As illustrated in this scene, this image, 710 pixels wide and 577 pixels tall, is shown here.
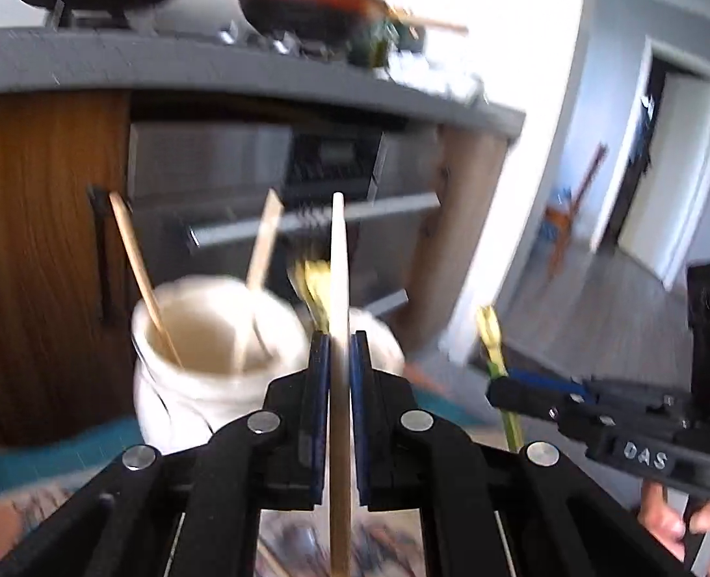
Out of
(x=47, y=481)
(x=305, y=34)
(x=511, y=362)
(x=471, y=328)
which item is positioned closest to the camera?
(x=47, y=481)

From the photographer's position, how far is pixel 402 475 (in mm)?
74

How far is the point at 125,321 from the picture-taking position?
396 mm

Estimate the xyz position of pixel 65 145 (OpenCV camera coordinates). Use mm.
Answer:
(-247, -117, 260)

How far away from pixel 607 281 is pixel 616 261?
0.78 meters

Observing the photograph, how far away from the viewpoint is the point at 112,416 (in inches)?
17.07

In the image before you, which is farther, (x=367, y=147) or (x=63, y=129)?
(x=367, y=147)

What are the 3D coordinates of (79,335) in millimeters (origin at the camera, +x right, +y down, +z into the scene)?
(-294, 58, 355)

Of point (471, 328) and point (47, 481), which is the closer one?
point (47, 481)

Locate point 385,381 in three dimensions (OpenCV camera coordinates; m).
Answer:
(0.008, 0.025, 0.103)

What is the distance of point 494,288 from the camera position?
47.70 inches

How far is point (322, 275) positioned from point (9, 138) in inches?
11.15

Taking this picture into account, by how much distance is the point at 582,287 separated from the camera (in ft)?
7.54

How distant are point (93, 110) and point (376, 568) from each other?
423mm

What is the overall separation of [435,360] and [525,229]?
0.52 meters

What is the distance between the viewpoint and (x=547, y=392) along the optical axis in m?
0.19

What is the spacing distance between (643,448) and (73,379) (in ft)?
1.65

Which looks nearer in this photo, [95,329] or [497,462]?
[497,462]

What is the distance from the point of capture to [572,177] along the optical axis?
3108 millimetres

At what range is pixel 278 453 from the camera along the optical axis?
0.08 m

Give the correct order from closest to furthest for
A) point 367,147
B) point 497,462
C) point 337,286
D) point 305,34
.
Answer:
point 497,462, point 337,286, point 367,147, point 305,34

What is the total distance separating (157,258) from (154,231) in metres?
0.03

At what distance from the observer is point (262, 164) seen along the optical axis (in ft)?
1.46
